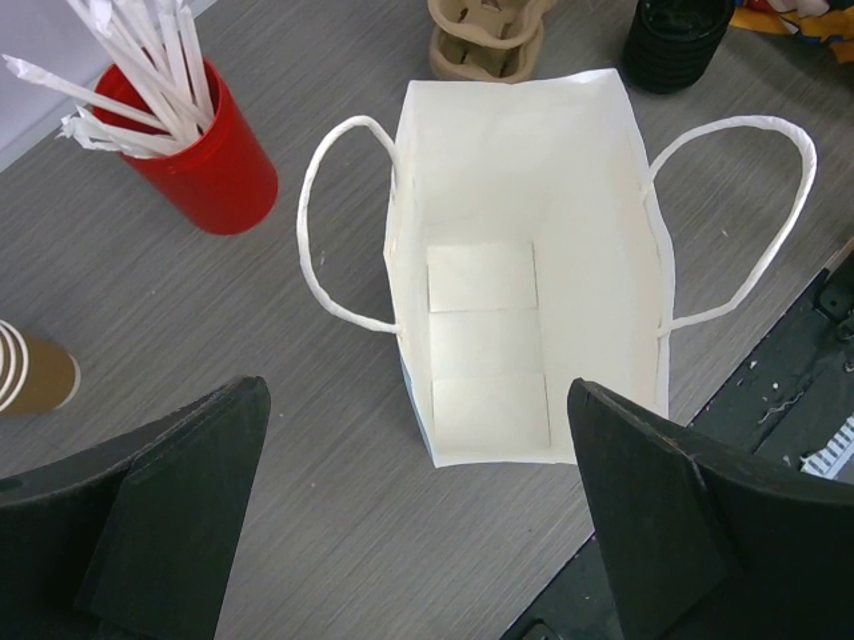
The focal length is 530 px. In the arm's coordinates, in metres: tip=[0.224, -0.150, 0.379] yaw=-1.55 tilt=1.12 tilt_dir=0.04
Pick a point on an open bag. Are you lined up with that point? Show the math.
Open bag: pixel (527, 202)
Where the gripper would land if lowered vertically: (430, 434)
Gap right in the picture ~ 0.083 m
Gap up in the picture ~ 0.186 m
Picture right, in the arm's axes = (cos(yaw), sin(yaw)) = (cos(-1.55), sin(-1.55)) = (0.021, -1.000)
Picture up, in the arm's axes = (-sin(yaw), cos(yaw)) = (1.000, 0.021)
Move = gap right * picture right + gap up * picture up = 0.083 * (0.021, -1.000) + 0.186 * (1.000, 0.021) = (0.188, -0.079) m
New position = tip + move = (0.224, -0.150) + (0.188, -0.079) = (0.412, -0.229) m
Length of the move = sqrt(0.188**2 + (-0.079)**2) = 0.204 m
Lined up (within 0.02 m)? 0.204 >= 0.02, so no
